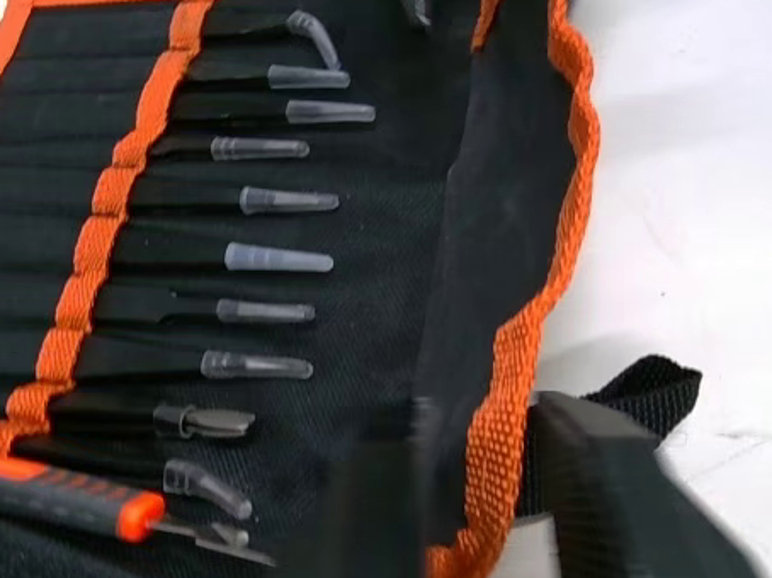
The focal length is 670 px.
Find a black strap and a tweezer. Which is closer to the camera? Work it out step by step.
Black strap: at (657, 390), depth ≈ 12.3 cm
Tweezer: at (238, 109), depth ≈ 17.1 cm
Comparison: 12.3 < 17.1
Answer: black strap
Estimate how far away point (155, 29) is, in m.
0.19
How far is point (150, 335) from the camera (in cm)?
14.7
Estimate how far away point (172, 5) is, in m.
0.19
